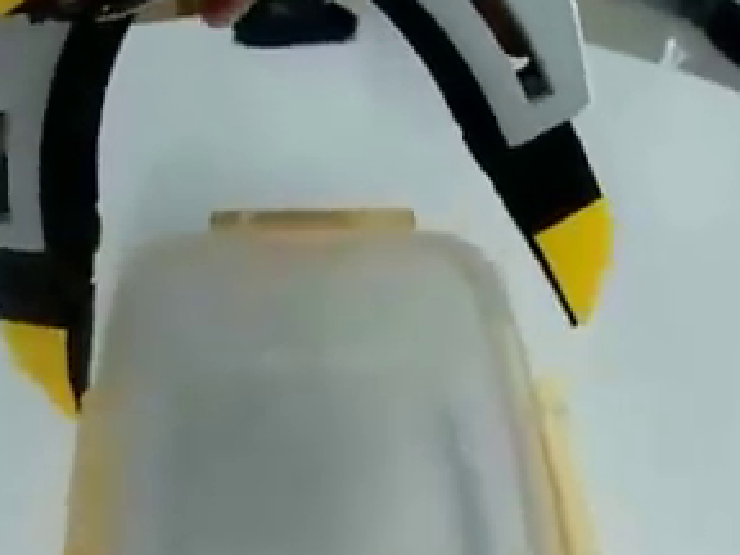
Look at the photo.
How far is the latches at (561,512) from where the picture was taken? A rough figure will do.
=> 7 inches.
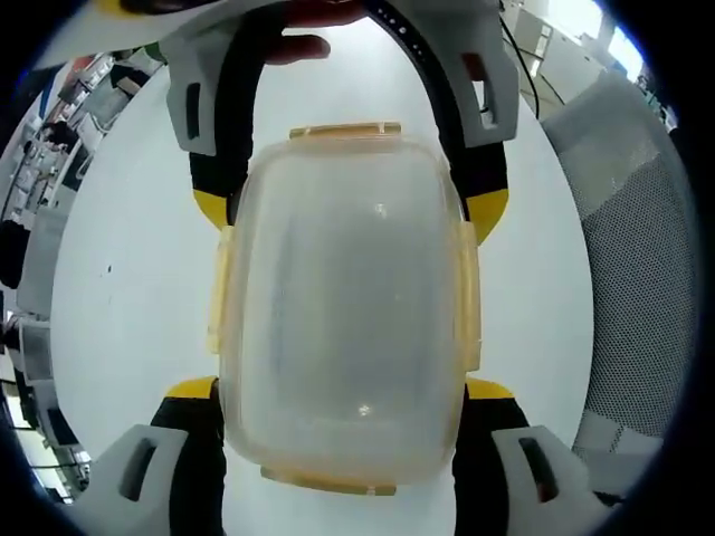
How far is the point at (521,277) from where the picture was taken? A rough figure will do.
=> 6 inches.
